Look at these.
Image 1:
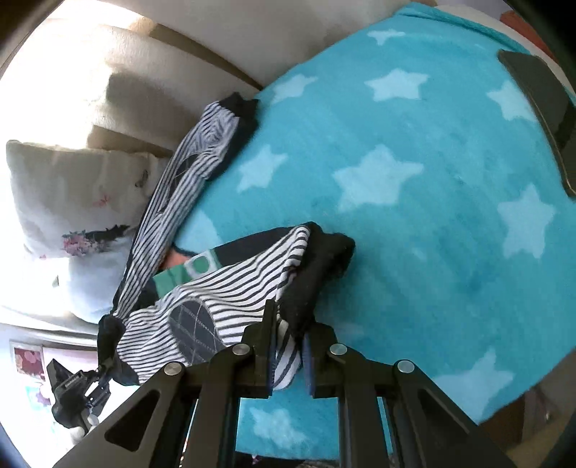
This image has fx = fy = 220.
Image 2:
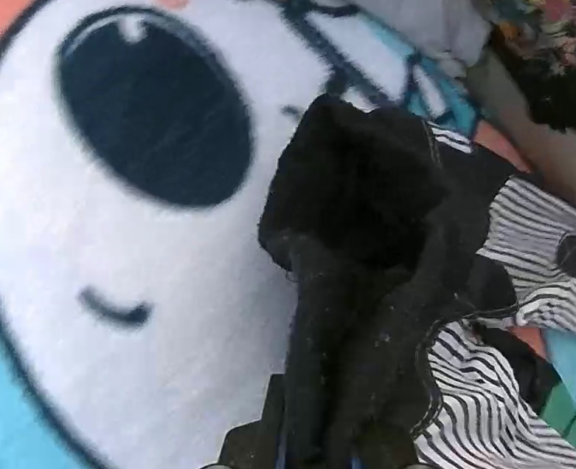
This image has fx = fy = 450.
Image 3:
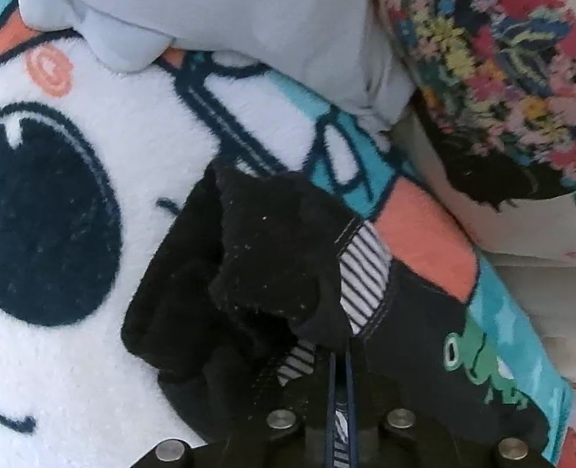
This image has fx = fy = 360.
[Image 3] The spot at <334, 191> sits 22.4 cm from the camera.
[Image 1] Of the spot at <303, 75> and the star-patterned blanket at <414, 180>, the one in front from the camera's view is the star-patterned blanket at <414, 180>.
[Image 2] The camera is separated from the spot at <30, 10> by 17.1 cm.
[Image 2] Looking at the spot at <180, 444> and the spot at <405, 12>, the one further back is the spot at <405, 12>.
